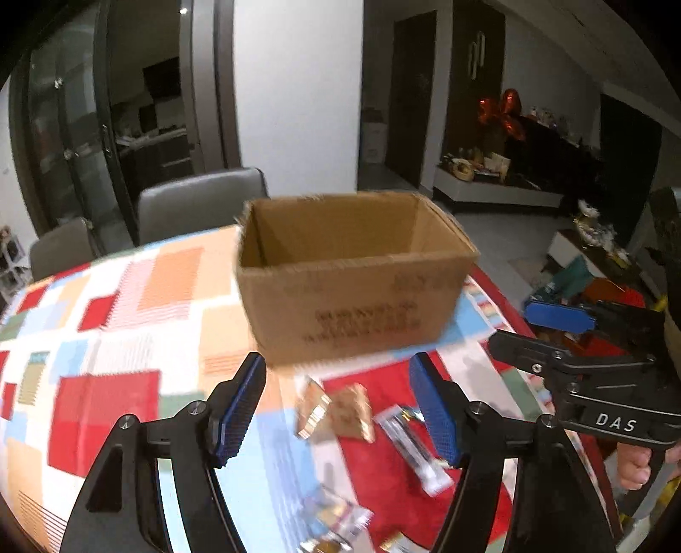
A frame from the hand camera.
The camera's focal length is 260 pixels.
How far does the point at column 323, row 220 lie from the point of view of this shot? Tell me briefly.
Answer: Close to 0.340 meters.
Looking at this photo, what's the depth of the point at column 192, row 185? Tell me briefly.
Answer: 0.556 meters.
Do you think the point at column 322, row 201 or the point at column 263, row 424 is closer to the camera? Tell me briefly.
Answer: The nearer one is the point at column 263, row 424.
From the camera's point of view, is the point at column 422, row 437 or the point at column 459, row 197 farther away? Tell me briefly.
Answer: The point at column 459, row 197 is the farther one.
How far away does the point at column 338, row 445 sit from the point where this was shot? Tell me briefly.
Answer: About 0.241 meters.
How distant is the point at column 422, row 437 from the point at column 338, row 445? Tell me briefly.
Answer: It comes to 0.093 meters.
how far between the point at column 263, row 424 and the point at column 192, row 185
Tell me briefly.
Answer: approx 0.587 meters
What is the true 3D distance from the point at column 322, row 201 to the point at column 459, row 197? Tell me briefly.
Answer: About 2.153 meters, straight-line.
